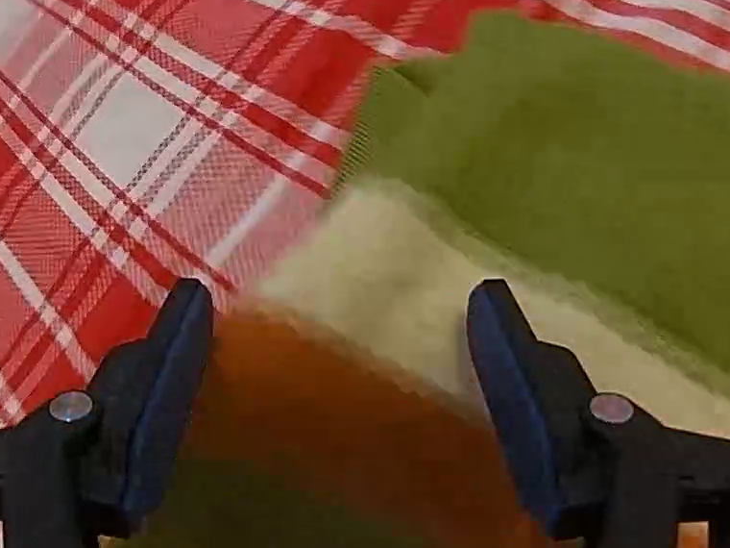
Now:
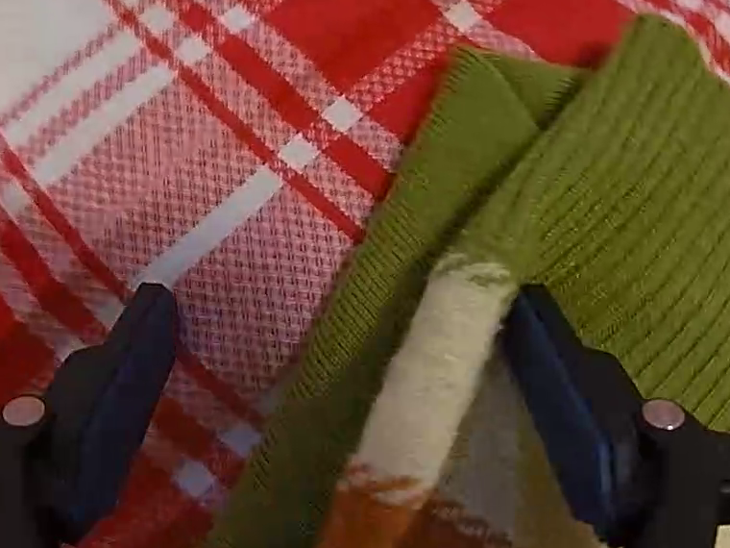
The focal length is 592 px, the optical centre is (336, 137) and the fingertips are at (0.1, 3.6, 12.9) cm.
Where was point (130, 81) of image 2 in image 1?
[196, 146]
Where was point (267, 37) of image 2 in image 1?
[269, 98]
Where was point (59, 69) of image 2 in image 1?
[157, 151]
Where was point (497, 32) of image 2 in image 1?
[412, 48]
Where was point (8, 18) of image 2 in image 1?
[123, 130]
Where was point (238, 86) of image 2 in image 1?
[256, 131]
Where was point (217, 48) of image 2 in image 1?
[242, 113]
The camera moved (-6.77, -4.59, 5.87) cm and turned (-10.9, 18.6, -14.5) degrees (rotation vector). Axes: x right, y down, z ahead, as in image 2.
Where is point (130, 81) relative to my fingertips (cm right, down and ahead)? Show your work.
In image 1: (196, 146)
Lens distortion: small
Corrected for the turn = (196, 146) rotated by (10.9, -18.6, 14.5) degrees = (-19, -44)
Disparity in x = -19 - 130 = -149 px
Pixels from centre = -19 - 336 = -355 px
Depth = (focal length * move right - pixels from centre * move ahead) / disparity = (592 * (-6.77) - (-355) * 5.87) / (-149) = (-4007.84 - (-2083.85)) / (-149) = -1923.99 / (-149) = 12.9 cm
Right of the camera: about -4.7 cm
Down from the camera: about -1.3 cm
Offset = (right, down, depth) - fingertips = (-4.7, -1.3, 12.9) - (0.1, 3.6, 12.9) = (-4.8, -4.9, 0.0) cm
Between the fingers? no
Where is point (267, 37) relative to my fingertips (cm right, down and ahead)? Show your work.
In image 1: (269, 98)
Lens distortion: small
Corrected for the turn = (269, 98) rotated by (10.9, -18.6, 14.5) degrees = (84, -72)
Disparity in x = 84 - 267 = -183 px
Pixels from centre = 84 - 336 = -252 px
Depth = (focal length * move right - pixels from centre * move ahead) / disparity = (592 * (-6.77) - (-252) * 5.87) / (-183) = (-4007.84 - (-1479.24)) / (-183) = -2528.6 / (-183) = 13.8 cm
Right of the camera = (x - centre x) * depth / focal length = (267 - 336) * 13.8 / 592 = -1.6 cm
Down from the camera = (y - centre y) * depth / focal length = (37 - 137) * 13.8 / 592 = -2.3 cm
Offset = (right, down, depth) - fingertips = (-1.6, -2.3, 13.8) - (0.1, 3.6, 12.9) = (-1.7, -5.9, 0.9) cm
Between the fingers? no
